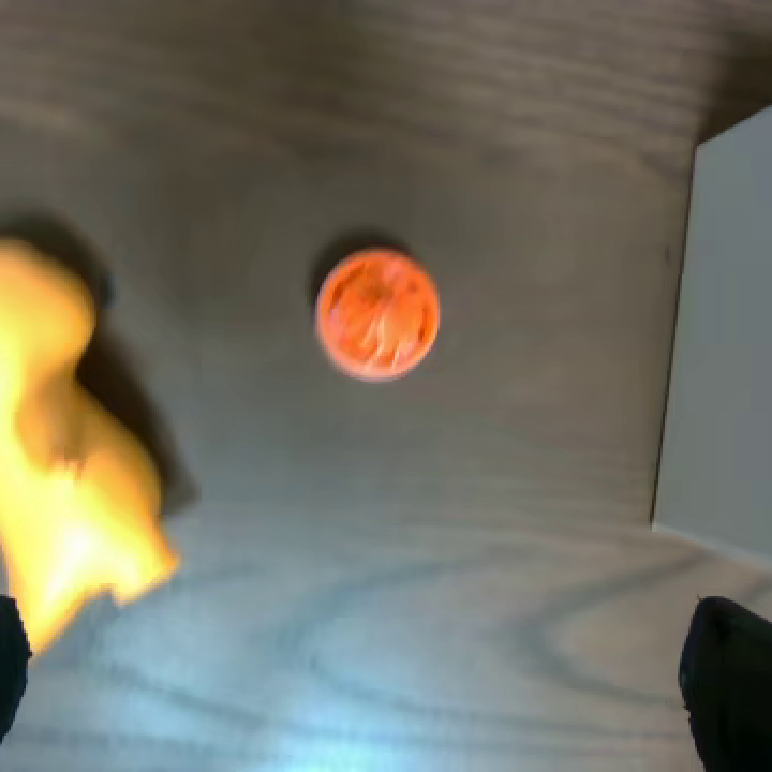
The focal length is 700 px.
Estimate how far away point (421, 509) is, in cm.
31.7
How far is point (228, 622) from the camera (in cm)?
30.4
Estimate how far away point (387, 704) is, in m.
0.31
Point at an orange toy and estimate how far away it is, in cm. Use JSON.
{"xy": [378, 297], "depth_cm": 28.9}
